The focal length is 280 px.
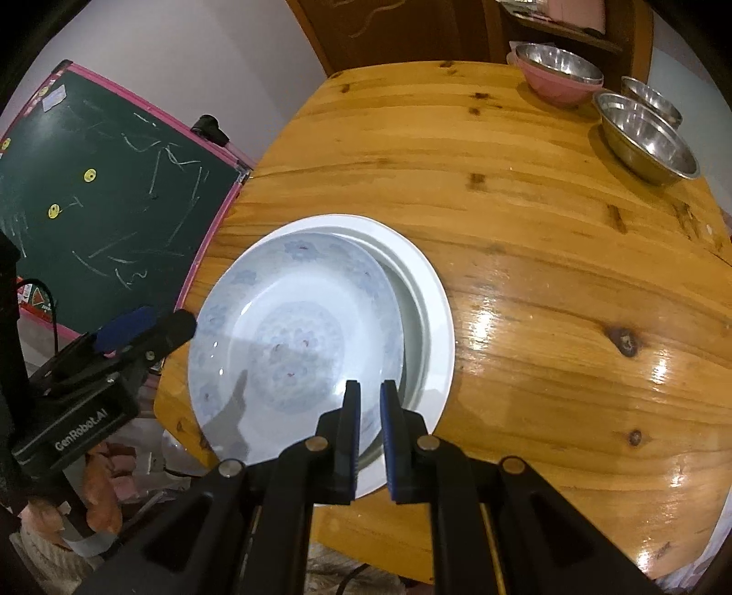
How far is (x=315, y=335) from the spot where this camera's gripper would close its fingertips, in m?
0.081

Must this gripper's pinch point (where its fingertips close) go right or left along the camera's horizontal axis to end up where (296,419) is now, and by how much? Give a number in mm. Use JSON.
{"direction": "left", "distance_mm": 50}

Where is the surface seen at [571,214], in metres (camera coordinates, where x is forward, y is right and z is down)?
(0.179, 0.173, -0.084)

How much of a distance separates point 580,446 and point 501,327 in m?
0.103

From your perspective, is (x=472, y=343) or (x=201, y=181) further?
(x=201, y=181)

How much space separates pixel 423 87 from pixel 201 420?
18.66 inches

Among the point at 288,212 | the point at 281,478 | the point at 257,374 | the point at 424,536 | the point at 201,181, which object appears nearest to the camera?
the point at 281,478

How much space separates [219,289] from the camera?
0.216 meters

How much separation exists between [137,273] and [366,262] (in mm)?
519

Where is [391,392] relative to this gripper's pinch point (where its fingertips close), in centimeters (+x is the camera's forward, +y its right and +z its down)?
(-2.0, 0.9, -0.5)

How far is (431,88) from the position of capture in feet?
0.959

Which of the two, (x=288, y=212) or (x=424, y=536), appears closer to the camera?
(x=424, y=536)

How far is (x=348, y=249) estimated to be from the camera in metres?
0.187

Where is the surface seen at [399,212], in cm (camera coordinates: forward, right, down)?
(22.9, 2.8, -8.8)

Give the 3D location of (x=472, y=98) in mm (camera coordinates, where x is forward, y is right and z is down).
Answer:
(263, 136, -279)

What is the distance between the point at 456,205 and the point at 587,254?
11.8cm

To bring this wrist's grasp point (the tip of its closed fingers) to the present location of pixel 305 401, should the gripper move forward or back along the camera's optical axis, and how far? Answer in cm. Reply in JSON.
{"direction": "forward", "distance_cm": 5.5}

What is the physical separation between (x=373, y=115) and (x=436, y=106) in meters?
0.083

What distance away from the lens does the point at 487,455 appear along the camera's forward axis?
14.9 centimetres

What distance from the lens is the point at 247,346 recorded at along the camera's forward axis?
0.213 m

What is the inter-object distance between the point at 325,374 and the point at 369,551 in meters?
0.136

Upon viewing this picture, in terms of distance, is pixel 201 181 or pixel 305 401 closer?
pixel 305 401

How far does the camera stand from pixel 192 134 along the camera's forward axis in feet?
1.457

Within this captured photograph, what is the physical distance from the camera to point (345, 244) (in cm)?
18.7

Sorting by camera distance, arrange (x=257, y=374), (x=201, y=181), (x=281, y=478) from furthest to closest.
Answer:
1. (x=201, y=181)
2. (x=257, y=374)
3. (x=281, y=478)

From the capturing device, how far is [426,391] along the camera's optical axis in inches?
6.19

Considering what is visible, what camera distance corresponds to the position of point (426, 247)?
21.0 cm
